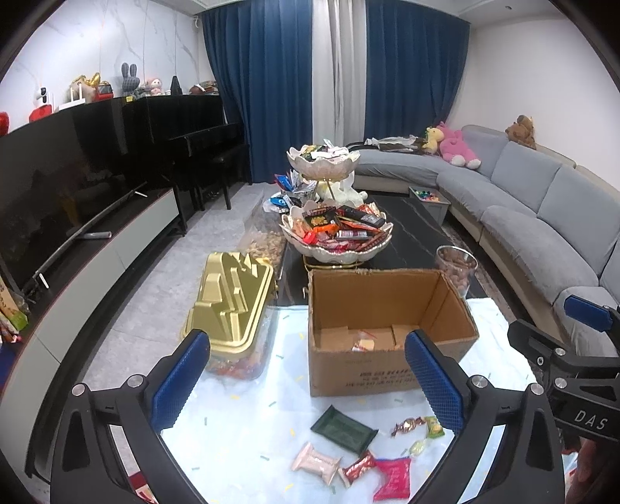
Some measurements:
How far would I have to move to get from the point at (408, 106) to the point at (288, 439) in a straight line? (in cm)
Around 289.3 cm
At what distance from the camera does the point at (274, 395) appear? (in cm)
Around 35.1 cm
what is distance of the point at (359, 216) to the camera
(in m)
Around 0.614 m
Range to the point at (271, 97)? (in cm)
Around 203.2 cm
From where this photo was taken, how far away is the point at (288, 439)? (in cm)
Around 28.9 cm
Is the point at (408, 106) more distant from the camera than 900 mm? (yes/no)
Yes
